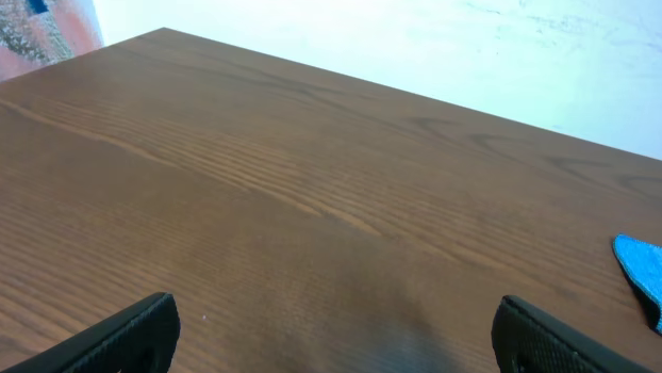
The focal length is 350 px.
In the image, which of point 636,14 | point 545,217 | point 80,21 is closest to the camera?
point 545,217

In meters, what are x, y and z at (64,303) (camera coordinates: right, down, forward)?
(-0.184, 0.081, 0.237)

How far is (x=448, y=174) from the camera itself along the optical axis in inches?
16.69

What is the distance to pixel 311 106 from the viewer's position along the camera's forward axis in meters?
0.511

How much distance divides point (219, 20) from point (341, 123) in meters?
0.362

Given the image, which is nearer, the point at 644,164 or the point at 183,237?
the point at 183,237

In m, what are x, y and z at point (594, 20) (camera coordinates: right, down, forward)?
(0.378, -0.237, 0.490)

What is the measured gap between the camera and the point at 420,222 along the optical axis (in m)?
0.350

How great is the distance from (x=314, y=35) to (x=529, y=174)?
0.421 meters

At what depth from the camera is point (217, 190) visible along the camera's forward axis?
1.134ft

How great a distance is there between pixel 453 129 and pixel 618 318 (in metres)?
0.307

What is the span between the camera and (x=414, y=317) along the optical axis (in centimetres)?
26.7

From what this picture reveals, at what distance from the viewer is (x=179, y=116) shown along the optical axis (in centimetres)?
43.8

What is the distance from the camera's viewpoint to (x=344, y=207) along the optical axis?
0.352 metres

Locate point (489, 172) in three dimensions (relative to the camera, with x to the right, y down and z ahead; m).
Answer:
(0.202, -0.018, 0.439)

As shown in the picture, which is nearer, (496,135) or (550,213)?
(550,213)

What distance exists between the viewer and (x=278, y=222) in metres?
0.323

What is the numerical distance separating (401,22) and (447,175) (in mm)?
294

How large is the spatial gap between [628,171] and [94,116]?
0.723 m

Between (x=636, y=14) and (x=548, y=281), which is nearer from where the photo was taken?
(x=548, y=281)

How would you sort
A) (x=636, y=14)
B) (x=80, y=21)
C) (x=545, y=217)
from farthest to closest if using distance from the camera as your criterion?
(x=80, y=21)
(x=636, y=14)
(x=545, y=217)

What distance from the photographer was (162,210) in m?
0.314

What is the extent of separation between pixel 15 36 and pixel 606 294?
2.928 ft
